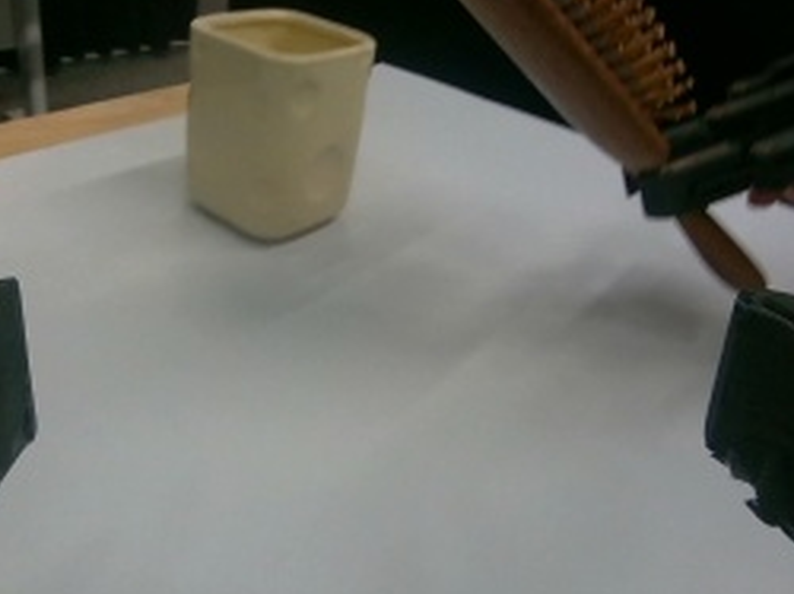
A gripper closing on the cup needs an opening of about ten centimetres.
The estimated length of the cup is fourteen centimetres.
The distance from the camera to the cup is thirty-four centimetres.
